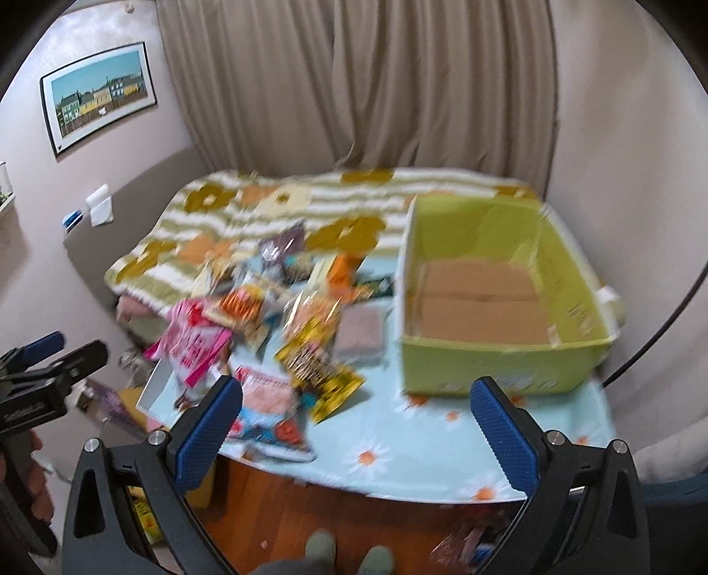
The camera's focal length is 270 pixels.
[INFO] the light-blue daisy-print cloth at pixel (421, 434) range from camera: 0.293 m
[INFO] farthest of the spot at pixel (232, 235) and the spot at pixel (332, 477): the spot at pixel (232, 235)
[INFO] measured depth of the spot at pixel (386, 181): 1.204 m
